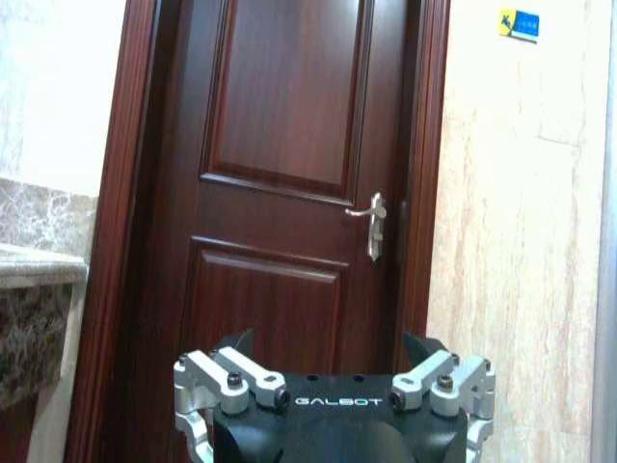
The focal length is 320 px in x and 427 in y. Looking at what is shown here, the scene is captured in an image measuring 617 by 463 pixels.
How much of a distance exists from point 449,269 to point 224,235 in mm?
619

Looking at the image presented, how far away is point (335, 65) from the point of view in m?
0.934

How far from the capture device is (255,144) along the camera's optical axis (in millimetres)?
894

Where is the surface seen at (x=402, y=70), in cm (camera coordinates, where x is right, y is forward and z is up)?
(27.1, 95.2, 37.7)

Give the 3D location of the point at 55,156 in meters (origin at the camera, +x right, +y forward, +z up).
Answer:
(-0.656, 0.787, 0.151)

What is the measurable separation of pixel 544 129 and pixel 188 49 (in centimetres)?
102.7

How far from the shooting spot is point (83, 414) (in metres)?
0.701

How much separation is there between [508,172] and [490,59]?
246 mm

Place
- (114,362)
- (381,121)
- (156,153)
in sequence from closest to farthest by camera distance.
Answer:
(114,362), (156,153), (381,121)

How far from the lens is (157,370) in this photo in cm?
83.4

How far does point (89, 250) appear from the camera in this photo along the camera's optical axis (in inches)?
29.84

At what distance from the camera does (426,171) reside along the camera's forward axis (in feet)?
2.703

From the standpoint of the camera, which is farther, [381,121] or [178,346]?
[381,121]

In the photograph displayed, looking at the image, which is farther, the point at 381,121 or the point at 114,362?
the point at 381,121

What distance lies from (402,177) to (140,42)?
72.8 centimetres

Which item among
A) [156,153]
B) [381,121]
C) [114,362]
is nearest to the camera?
[114,362]

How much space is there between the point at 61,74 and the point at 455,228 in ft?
3.535

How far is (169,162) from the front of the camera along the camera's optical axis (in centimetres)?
86.1

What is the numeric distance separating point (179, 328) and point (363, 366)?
20.45 inches

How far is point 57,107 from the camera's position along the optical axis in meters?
0.795

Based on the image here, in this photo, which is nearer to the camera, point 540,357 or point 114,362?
point 114,362

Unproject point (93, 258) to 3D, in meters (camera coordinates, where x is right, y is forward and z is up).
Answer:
(-0.513, 0.721, -0.040)

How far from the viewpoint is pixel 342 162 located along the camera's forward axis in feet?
3.022
